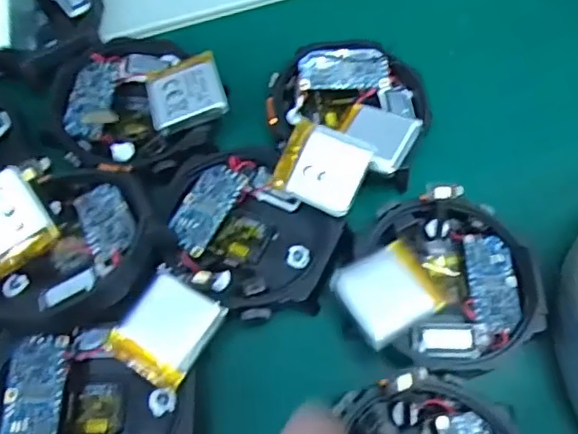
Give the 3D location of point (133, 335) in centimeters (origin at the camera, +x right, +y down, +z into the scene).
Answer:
(-3.7, 2.8, 14.0)

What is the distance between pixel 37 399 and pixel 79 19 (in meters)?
0.126

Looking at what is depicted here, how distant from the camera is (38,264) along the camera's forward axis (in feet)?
0.526

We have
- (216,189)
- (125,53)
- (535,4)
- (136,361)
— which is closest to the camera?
(136,361)

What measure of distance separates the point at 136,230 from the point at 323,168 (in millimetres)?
53

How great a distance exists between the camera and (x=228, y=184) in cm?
16.7

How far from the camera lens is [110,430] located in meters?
0.143

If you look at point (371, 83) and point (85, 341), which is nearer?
point (85, 341)

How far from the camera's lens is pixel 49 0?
0.199 meters

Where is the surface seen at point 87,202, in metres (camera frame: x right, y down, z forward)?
(-0.055, -0.004, 0.160)

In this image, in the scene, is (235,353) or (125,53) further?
(125,53)

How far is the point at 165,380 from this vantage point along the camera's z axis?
0.138 m

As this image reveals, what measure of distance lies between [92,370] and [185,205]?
50 millimetres

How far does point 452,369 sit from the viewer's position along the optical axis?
5.80 inches

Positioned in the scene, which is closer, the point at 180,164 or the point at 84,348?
the point at 84,348

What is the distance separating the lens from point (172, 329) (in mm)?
142

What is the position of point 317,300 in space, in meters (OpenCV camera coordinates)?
(0.008, 0.023, 0.158)

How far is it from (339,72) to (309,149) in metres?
0.038

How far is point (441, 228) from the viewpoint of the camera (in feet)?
0.542

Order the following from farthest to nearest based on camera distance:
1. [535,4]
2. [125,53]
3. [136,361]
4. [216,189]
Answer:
[535,4]
[125,53]
[216,189]
[136,361]

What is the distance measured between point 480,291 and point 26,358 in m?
0.117

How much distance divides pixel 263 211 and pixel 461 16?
105 mm

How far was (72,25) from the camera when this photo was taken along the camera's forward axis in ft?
0.641
